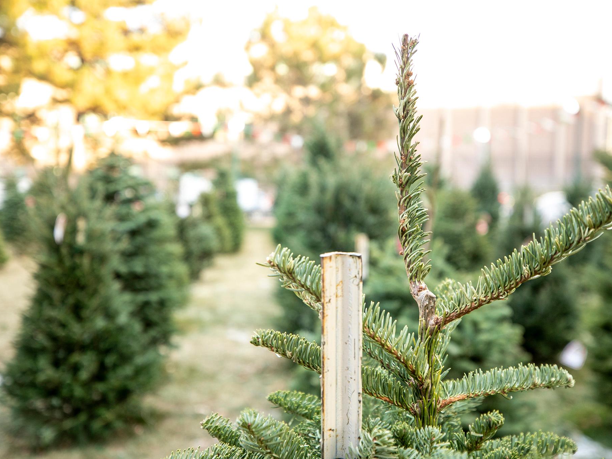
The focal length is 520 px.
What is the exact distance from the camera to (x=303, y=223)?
614 centimetres

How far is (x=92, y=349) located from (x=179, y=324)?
4236 millimetres

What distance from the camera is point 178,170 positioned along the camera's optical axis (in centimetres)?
2090

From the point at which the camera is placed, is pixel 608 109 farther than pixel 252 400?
Yes

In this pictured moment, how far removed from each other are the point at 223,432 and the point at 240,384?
5.34 m

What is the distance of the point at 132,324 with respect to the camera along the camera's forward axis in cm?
456

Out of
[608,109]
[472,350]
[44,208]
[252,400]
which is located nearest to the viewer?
[472,350]

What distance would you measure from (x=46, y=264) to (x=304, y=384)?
7.53 ft

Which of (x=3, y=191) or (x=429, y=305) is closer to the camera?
(x=429, y=305)

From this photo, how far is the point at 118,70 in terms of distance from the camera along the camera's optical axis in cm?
1623

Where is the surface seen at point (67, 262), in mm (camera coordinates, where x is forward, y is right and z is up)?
(4234, -1928, -269)

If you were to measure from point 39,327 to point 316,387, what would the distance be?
228 cm

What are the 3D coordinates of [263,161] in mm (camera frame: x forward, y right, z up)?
(28738, -2342, 3743)

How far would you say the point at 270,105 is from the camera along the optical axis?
25.1 metres

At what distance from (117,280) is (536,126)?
774 inches

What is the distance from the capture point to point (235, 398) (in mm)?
5541

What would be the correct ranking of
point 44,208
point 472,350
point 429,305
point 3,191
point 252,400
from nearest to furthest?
point 429,305, point 472,350, point 44,208, point 252,400, point 3,191

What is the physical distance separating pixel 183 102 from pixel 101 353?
14.6 meters

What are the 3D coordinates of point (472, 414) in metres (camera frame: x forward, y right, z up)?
(2.88, 0.92, -1.02)

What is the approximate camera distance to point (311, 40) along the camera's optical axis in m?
24.6

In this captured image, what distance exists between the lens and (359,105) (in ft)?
81.5

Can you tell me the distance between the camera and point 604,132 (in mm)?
30832
